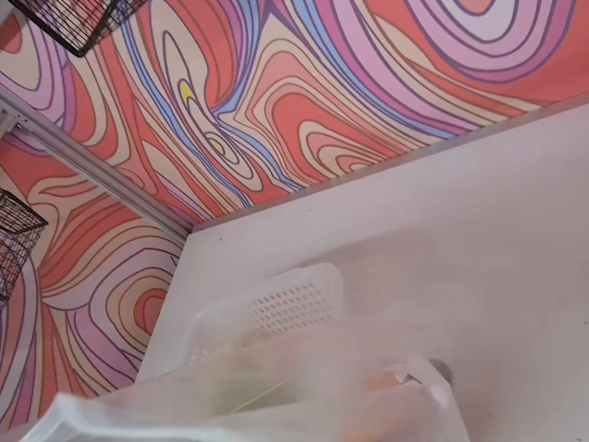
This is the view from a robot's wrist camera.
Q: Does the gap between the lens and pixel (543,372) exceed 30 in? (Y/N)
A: N
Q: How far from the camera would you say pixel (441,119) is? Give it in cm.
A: 60.2 cm
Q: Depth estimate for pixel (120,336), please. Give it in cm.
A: 85.5 cm
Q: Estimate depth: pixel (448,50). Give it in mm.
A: 528 mm
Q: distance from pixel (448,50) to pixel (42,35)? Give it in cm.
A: 60.0 cm
